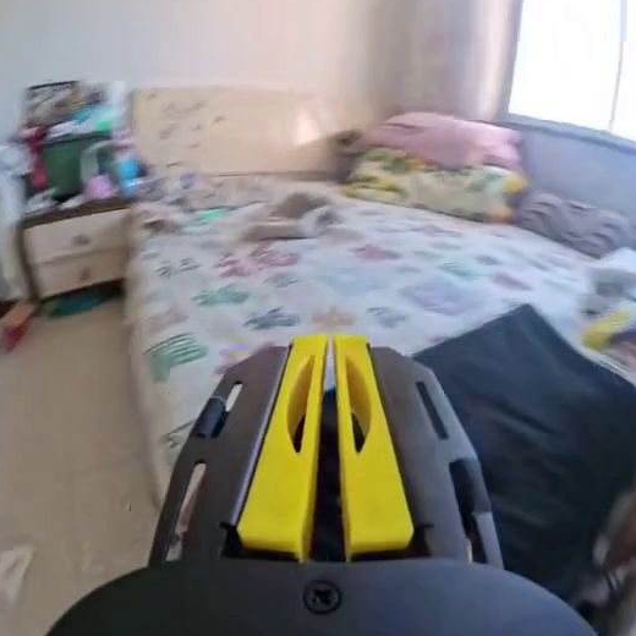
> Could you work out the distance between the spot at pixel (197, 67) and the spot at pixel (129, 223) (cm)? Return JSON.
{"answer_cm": 122.4}
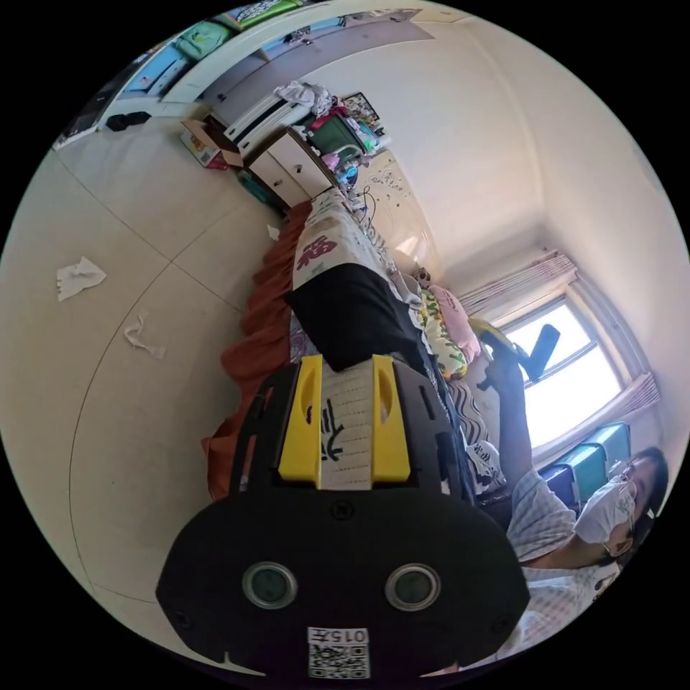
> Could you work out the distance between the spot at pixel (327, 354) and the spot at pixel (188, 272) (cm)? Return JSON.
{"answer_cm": 67.1}
